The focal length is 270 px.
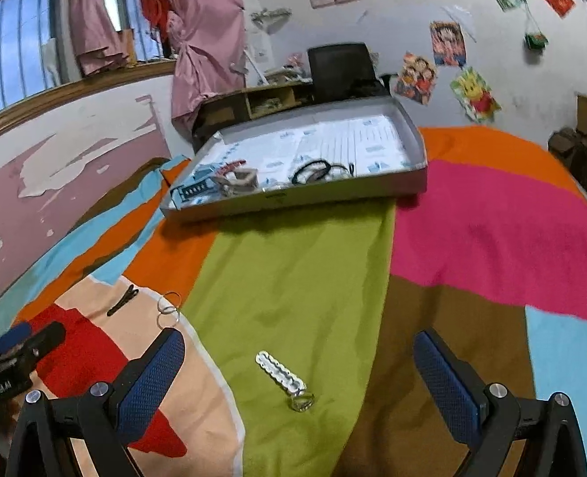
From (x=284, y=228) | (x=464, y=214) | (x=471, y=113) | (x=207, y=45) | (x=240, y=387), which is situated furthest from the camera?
(x=471, y=113)

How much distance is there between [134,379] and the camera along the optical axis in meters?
0.066

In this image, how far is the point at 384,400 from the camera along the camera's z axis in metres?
0.164

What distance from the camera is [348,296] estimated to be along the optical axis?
246 mm

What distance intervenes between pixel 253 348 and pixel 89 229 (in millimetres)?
832

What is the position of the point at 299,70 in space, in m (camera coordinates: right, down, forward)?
(0.043, -1.293, 1.812)

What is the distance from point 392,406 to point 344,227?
0.183 m

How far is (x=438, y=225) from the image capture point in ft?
0.830

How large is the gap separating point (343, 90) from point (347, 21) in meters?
0.675

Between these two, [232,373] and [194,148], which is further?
[194,148]

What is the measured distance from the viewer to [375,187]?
10.45 inches

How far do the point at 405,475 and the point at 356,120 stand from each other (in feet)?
1.557

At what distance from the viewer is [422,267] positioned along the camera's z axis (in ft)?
0.777

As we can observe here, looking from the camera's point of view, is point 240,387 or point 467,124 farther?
point 467,124

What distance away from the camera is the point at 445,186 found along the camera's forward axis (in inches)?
10.71

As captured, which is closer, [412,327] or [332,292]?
[412,327]

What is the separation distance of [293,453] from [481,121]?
225.9 cm

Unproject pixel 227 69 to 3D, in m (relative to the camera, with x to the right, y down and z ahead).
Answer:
(-0.404, -1.042, 1.412)

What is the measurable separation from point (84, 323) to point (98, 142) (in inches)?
35.70

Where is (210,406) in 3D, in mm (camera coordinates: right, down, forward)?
(-67, 133, 181)

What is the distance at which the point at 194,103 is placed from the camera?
3.721 ft

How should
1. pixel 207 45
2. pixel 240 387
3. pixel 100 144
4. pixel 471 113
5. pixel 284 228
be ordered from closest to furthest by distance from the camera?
pixel 240 387
pixel 284 228
pixel 100 144
pixel 207 45
pixel 471 113

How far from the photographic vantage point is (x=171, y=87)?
113.2cm
